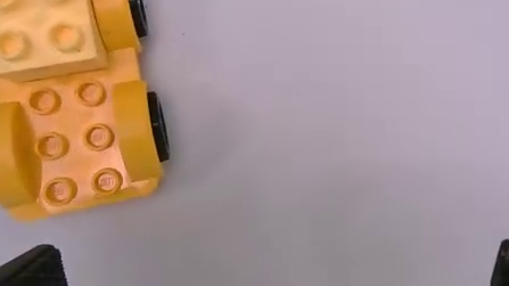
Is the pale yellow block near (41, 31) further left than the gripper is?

Yes.

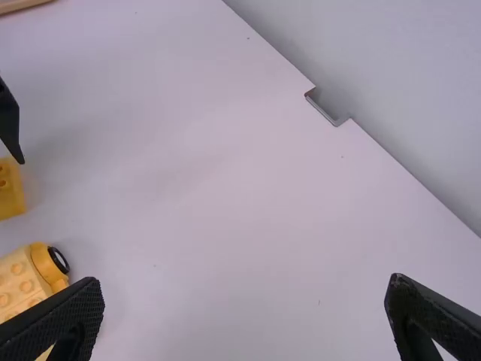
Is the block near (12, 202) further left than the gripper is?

Yes.

